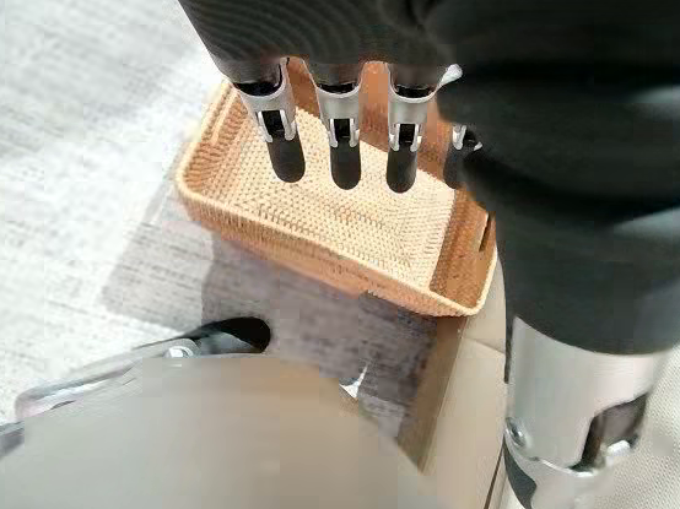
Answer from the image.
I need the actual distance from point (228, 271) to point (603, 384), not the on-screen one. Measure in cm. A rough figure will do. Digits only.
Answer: 58
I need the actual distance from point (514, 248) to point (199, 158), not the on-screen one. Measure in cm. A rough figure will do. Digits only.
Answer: 44
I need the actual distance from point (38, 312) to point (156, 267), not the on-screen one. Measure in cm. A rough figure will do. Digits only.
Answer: 15
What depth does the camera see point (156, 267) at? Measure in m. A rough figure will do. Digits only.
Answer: 0.58
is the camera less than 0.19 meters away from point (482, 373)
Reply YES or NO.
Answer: NO
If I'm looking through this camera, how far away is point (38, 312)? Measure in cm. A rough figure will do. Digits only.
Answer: 54
